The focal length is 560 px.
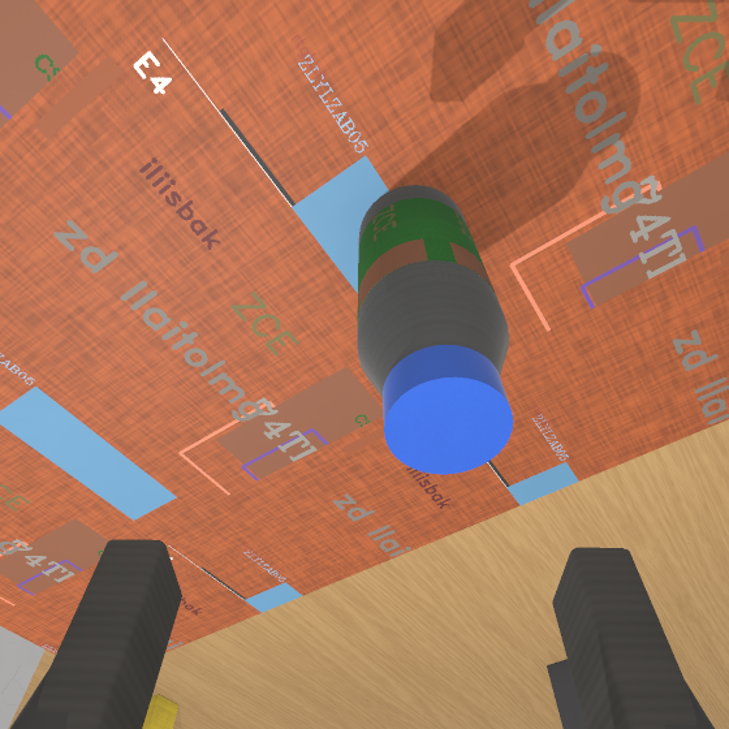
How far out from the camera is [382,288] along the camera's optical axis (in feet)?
0.51

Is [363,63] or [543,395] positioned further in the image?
[543,395]

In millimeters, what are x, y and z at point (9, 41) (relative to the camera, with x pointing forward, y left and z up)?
(184, 117, 107)

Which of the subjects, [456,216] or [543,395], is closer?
[456,216]

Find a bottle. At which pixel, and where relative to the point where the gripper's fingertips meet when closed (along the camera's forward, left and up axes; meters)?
[431,333], offset (0.033, -0.016, 0.046)

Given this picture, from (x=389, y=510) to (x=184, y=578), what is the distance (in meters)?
0.14

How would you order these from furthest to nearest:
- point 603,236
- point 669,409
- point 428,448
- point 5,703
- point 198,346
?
point 5,703 → point 669,409 → point 198,346 → point 603,236 → point 428,448

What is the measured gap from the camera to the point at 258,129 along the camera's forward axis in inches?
7.89

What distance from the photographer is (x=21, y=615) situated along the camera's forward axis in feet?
1.23

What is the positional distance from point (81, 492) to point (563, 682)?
5.755ft

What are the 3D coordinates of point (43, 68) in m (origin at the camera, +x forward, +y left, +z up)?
(0.189, 0.108, 0.100)

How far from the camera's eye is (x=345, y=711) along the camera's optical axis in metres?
1.88

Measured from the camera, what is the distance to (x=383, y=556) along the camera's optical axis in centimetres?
34.1

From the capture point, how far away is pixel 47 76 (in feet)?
0.62

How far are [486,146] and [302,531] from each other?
0.23 metres

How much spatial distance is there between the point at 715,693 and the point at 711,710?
0.12 metres

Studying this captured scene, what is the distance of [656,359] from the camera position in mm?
258

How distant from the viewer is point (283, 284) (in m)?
0.24
